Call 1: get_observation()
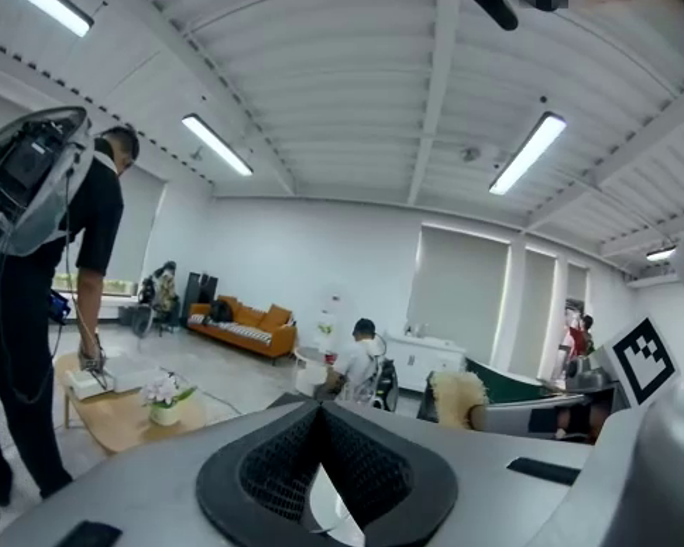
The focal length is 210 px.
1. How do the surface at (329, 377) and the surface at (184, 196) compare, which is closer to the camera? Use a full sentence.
Checking the surface at (329, 377) against the surface at (184, 196), the one with less depth is the surface at (329, 377).
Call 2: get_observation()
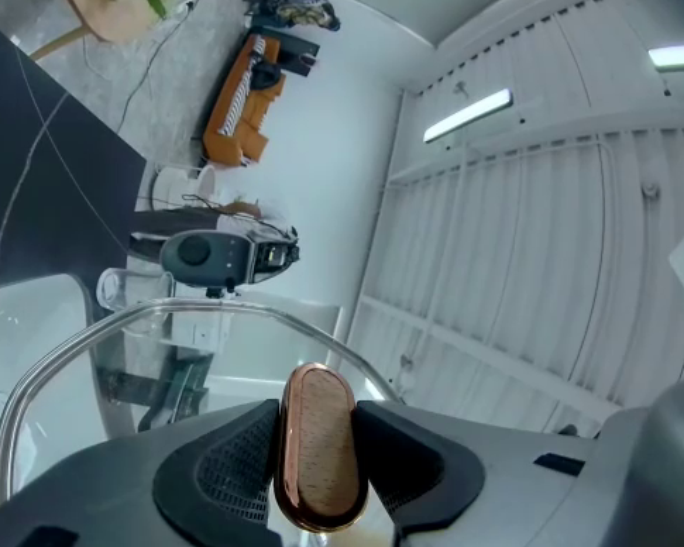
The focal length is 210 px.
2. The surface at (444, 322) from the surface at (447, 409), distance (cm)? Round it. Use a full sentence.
From the surface at (444, 322) to the surface at (447, 409) it is 87 cm.
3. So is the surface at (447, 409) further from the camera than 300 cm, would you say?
No
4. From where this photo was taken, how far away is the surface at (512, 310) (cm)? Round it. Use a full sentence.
The z-distance from the camera to the surface at (512, 310) is 152 cm.
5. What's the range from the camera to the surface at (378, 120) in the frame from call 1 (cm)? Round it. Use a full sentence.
Relative to the camera, the surface at (378, 120) in the frame from call 1 sits at a depth of 197 cm.
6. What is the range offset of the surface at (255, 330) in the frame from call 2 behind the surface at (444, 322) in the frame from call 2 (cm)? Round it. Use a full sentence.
From the camera, the surface at (255, 330) in the frame from call 2 is more distant than the surface at (444, 322) in the frame from call 2 by 90 cm.
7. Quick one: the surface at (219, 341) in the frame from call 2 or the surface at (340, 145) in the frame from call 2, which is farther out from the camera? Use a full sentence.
Between the surface at (219, 341) in the frame from call 2 and the surface at (340, 145) in the frame from call 2, the one that lies farther from the camera is the surface at (340, 145) in the frame from call 2.
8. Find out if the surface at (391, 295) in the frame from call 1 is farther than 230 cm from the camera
Yes
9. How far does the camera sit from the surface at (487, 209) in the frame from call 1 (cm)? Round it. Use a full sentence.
The range from the camera to the surface at (487, 209) in the frame from call 1 is 297 cm.
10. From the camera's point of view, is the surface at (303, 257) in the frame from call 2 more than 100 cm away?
Yes
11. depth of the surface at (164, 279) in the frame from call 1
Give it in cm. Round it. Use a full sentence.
Judging by eye, the surface at (164, 279) in the frame from call 1 is 244 cm from the camera.
